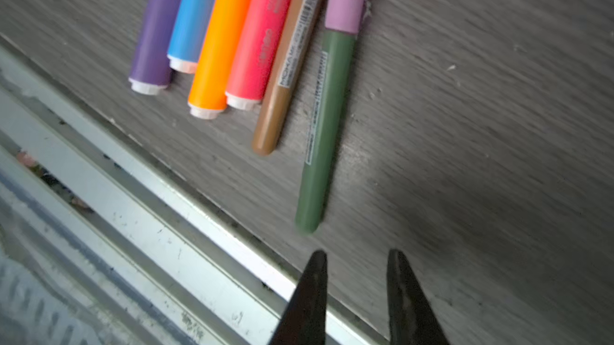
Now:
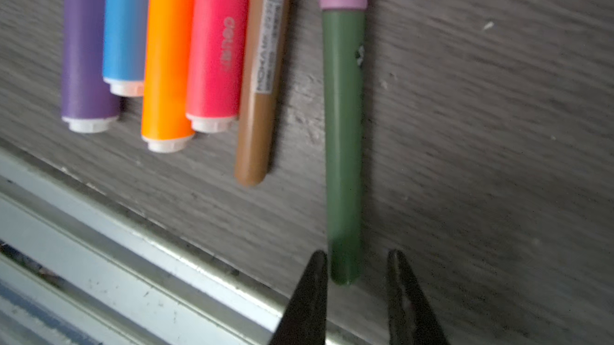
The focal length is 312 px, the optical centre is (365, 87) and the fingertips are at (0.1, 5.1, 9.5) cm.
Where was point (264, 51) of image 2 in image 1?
[290, 57]
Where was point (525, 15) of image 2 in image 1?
[478, 64]
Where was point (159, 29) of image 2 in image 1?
[218, 28]
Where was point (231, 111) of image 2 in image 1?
[258, 96]
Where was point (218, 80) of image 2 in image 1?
[253, 72]
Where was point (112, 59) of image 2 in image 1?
[176, 42]
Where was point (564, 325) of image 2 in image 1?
[479, 300]
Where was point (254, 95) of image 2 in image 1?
[278, 87]
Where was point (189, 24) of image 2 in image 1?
[239, 28]
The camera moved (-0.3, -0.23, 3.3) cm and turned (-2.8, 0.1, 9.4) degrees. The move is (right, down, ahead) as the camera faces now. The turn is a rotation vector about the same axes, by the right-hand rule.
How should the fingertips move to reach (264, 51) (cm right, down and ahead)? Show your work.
In image 1: (290, 57)
Lens distortion: small
Corrected for the turn = (290, 57) rotated by (2.8, -0.1, -9.4) degrees = (284, 54)
Disparity in x = 284 − 264 = 20 px
Pixels from centre = 284 − 365 = -81 px
Depth = (focal length × move right − pixels from centre × move ahead) / disparity = (312 × (-0.3) − (-81) × 3.3) / 20 = (-93.6 − (-267.3)) / 20 = 173.7 / 20 = 8.7 cm
Right of the camera = (x − centre x) × depth / focal length = (264 − 365) × 8.7 / 312 = -2.8 cm
Down from the camera = (y − centre y) × depth / focal length = (51 − 87) × 8.7 / 312 = -1.0 cm
Offset = (right, down, depth) − fingertips = (-2.8, -1.0, 8.7) − (0.1, 5.1, 9.5) = (-2.9, -6.1, -0.8) cm
Would closing now pinch that exact spot? no
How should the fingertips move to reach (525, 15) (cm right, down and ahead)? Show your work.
In image 1: (478, 64)
Lens distortion: small
Corrected for the turn = (478, 64) rotated by (2.8, -0.1, -9.4) degrees = (472, 30)
Disparity in x = 472 − 525 = -53 px
Pixels from centre = 472 − 365 = 107 px
Depth = (focal length × move right − pixels from centre × move ahead) / disparity = (312 × (-0.3) − 107 × 3.3) / (-53) = (-93.6 − 353.1) / (-53) = -446.7 / (-53) = 8.4 cm
Right of the camera = (x − centre x) × depth / focal length = (525 − 365) × 8.4 / 312 = 4.3 cm
Down from the camera = (y − centre y) × depth / focal length = (15 − 87) × 8.4 / 312 = -1.9 cm
Offset = (right, down, depth) − fingertips = (4.3, -1.9, 8.4) − (0.1, 5.1, 9.5) = (4.2, -7.0, -1.1) cm
Would closing now pinch that exact spot? no
